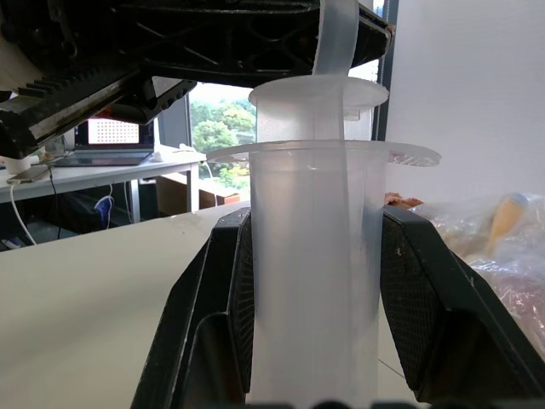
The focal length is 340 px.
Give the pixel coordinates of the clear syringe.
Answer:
(314, 280)

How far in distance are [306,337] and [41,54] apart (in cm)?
10.9

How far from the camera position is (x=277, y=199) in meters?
0.081

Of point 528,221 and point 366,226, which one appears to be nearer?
point 366,226

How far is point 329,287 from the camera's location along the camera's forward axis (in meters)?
0.081

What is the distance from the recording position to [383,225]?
87 millimetres

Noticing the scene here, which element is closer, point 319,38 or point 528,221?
point 319,38

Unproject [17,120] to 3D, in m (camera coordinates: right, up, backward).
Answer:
(-0.056, 0.019, -0.075)

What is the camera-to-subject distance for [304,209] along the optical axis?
0.079 m

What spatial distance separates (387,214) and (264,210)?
31 millimetres

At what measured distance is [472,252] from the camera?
0.364 metres

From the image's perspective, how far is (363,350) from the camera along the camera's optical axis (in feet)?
0.282

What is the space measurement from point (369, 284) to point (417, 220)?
0.063 ft

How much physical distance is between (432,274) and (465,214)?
1.424ft

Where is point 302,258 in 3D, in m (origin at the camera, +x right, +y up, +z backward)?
(0.008, -0.013, -0.080)

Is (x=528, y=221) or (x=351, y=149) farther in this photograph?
(x=528, y=221)

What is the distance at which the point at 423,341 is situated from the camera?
0.063m

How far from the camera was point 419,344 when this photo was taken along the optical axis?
6.4 centimetres
